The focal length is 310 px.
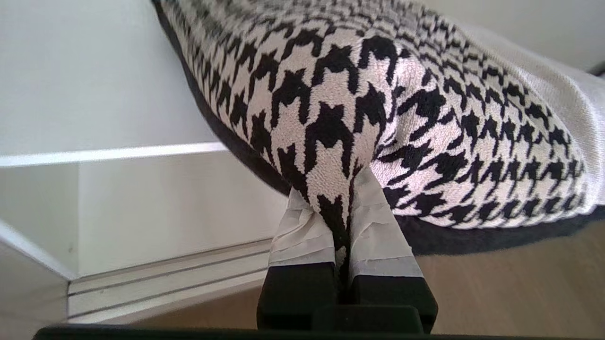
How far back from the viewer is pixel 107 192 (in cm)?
66.6

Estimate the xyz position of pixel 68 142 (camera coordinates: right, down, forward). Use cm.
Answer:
(-21.6, -3.1, 28.2)

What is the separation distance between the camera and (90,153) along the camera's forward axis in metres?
0.285

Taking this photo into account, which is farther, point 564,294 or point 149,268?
point 564,294

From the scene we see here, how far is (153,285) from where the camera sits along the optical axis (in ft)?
2.053

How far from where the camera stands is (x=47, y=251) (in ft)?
1.508

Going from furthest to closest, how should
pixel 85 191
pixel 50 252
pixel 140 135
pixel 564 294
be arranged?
pixel 564 294
pixel 85 191
pixel 50 252
pixel 140 135

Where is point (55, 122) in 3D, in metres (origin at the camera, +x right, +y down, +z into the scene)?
(-0.231, -0.050, 0.285)

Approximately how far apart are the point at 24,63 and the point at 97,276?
445 mm

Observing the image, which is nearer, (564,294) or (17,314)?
(17,314)

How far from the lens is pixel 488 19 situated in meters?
0.487

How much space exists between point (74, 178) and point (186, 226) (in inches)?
9.54

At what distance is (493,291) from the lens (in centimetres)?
100.5

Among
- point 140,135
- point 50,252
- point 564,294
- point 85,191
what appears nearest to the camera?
point 140,135

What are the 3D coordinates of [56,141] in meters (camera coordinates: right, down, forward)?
(-0.225, -0.031, 0.278)

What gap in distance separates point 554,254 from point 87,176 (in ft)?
5.103

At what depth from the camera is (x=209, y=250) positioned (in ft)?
2.280

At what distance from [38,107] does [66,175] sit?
13.73 inches

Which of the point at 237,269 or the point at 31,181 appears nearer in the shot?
the point at 31,181

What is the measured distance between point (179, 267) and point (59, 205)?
9.90 inches

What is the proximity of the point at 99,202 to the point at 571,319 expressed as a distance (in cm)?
152.1

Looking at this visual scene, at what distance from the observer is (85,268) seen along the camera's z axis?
593 millimetres

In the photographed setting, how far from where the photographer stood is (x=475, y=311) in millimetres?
949
